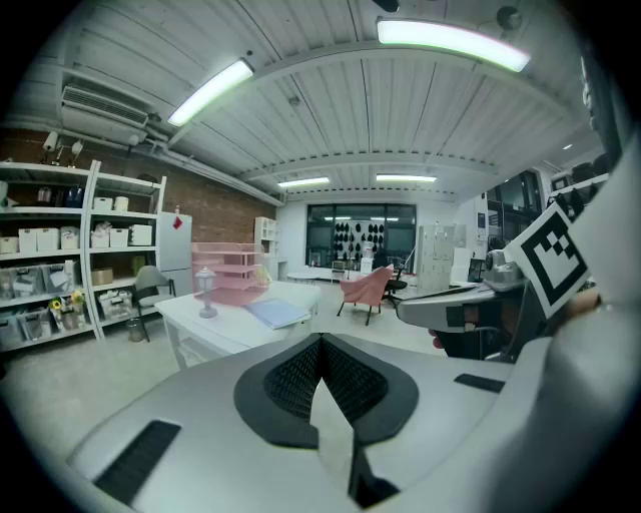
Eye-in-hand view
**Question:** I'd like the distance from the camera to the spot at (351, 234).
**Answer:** Approximately 15.6 ft

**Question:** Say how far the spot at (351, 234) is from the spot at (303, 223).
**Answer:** Approximately 5.2 ft

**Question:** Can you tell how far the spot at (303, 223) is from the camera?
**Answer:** Approximately 16.2 ft

